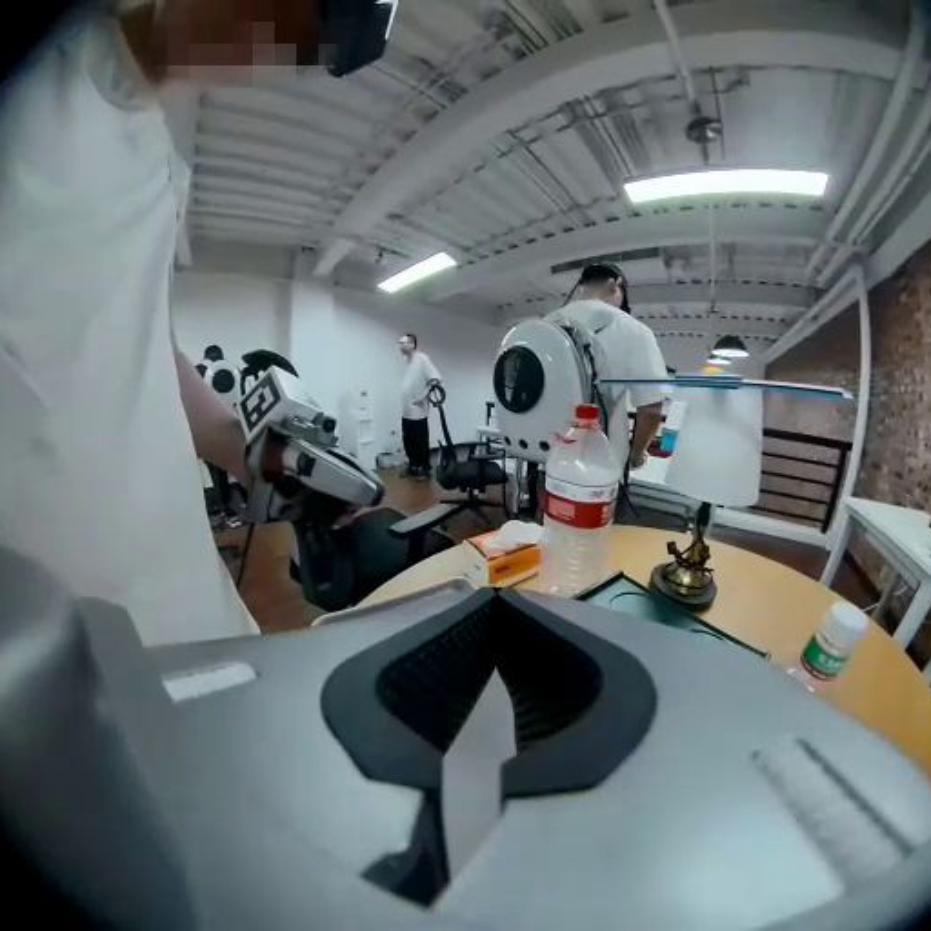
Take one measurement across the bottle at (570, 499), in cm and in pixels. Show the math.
Real size ≈ 9.0 cm
Edges: (546, 497), (615, 503)
Apparent size = √((615 − 546)² + (503 − 497)²) = 69 px
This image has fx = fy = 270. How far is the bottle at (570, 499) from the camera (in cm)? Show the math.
Distance = focal length × real size / apparent size = 270 × 9.0 / 69 = 35.2 cm
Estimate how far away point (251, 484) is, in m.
0.224
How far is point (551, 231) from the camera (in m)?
2.413
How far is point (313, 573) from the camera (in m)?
0.738
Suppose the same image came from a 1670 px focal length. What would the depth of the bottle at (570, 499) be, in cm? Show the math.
Distance = focal length × real size / apparent size = 1670 × 9.0 / 69 = 217.8 cm
